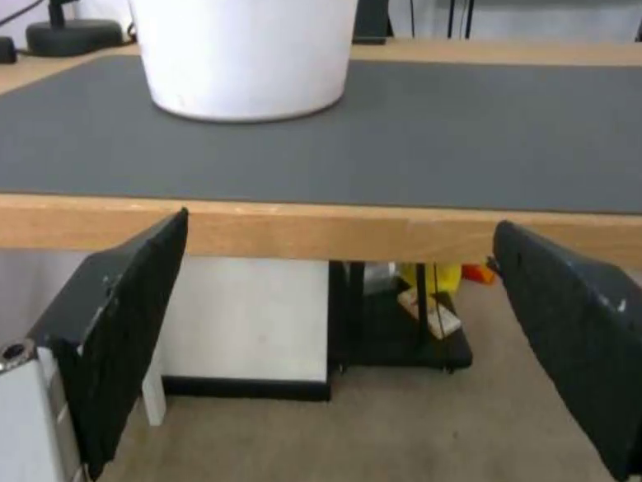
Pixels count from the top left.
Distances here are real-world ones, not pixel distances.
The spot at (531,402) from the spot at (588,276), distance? About 50.8 inches
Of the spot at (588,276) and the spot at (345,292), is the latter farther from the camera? Yes
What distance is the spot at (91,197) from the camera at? About 9.7 inches
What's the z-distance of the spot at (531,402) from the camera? About 47.2 inches
